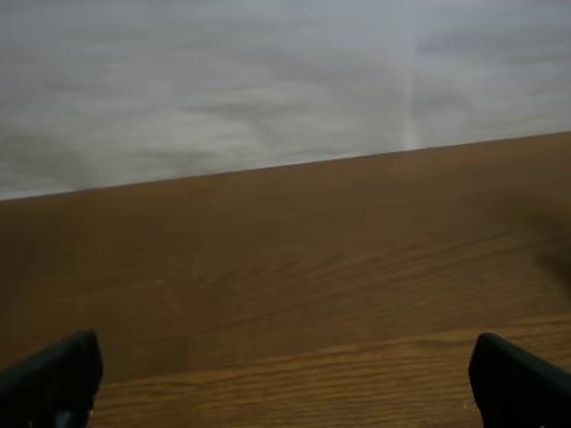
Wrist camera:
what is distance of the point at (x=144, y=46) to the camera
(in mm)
532 millimetres

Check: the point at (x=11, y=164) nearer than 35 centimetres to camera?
no

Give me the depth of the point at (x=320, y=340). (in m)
0.318 metres

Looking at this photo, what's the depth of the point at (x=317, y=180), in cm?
58.1 centimetres

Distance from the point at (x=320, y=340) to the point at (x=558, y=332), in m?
0.189 metres

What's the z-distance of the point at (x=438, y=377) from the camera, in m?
0.280 metres

